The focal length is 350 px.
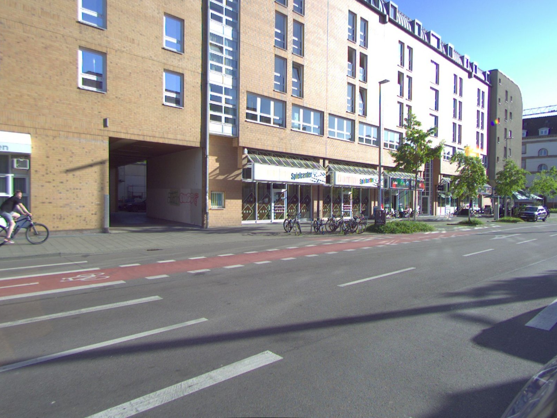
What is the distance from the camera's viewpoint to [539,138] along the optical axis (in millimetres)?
74801

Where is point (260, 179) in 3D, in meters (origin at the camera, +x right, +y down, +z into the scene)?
(-1.16, -1.81, 22.29)

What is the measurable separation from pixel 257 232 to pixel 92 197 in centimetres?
786

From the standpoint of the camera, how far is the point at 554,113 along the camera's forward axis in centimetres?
7768

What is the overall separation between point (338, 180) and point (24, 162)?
19415 millimetres

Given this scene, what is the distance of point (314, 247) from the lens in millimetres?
12424

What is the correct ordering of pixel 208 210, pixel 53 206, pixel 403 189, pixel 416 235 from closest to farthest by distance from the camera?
pixel 53 206 → pixel 416 235 → pixel 208 210 → pixel 403 189

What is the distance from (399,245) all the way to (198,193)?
11179mm

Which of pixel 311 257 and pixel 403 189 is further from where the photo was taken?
pixel 403 189

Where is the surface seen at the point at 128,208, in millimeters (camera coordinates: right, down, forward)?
(-14799, -55, 33625)

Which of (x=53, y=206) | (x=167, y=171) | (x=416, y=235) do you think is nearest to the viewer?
(x=53, y=206)

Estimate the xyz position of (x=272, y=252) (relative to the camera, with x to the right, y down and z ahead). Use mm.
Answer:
(-200, 1336, 11181)

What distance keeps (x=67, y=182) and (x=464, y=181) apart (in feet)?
98.4

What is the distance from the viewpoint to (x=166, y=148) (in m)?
20.7

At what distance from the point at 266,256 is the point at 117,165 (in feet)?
84.3

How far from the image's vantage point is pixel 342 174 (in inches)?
1041

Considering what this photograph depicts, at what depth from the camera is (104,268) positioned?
8.11 m

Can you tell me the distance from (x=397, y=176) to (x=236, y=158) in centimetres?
1713

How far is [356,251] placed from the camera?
11.5 meters

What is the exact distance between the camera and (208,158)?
1897 cm

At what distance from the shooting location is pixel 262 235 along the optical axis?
16601mm

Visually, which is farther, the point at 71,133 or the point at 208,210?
the point at 208,210

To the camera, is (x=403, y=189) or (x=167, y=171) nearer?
(x=167, y=171)
